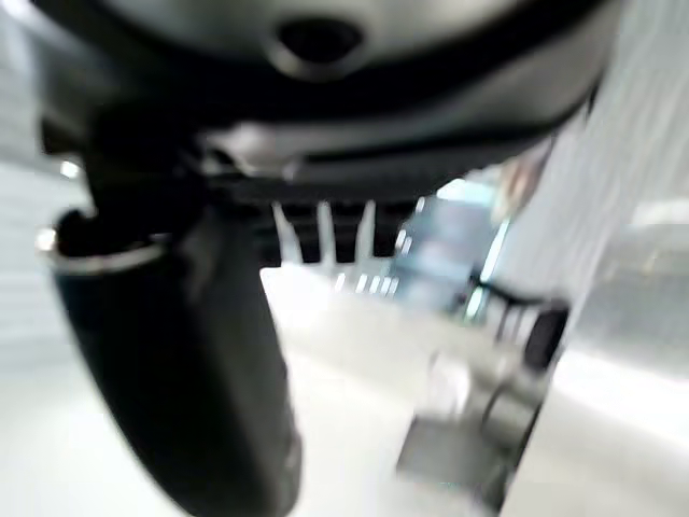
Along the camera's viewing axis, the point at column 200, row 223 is 6 cm out.
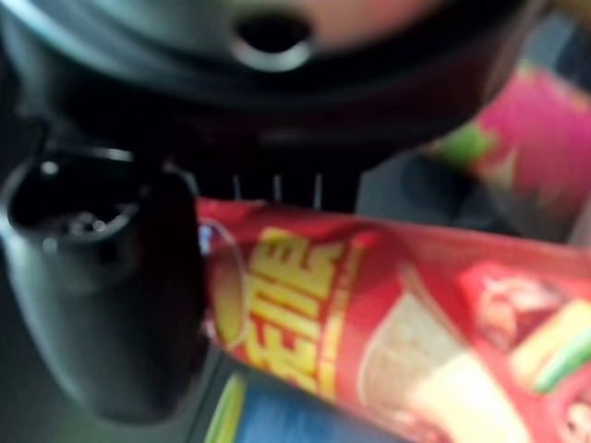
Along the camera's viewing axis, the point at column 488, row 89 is 5 cm out.
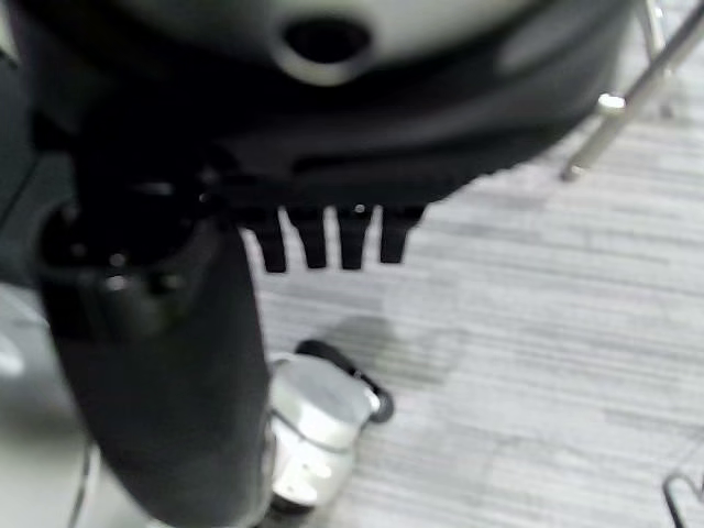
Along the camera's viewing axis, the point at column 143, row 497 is 7 cm out.
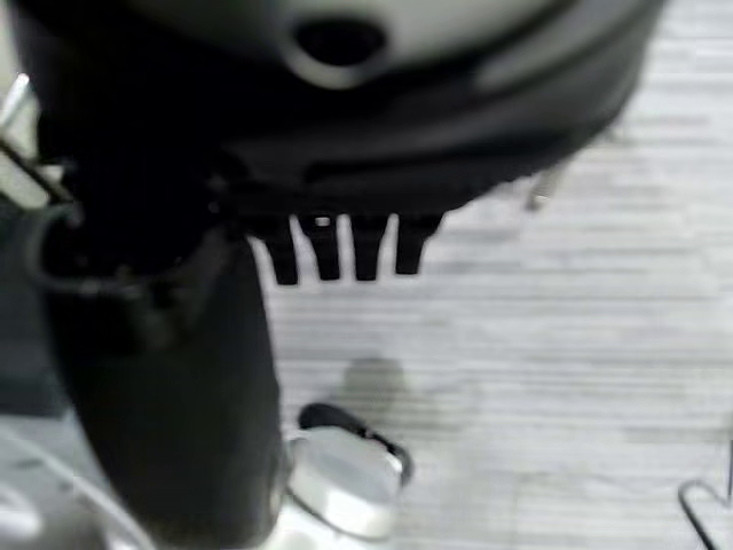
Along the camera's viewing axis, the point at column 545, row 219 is 60 cm out.
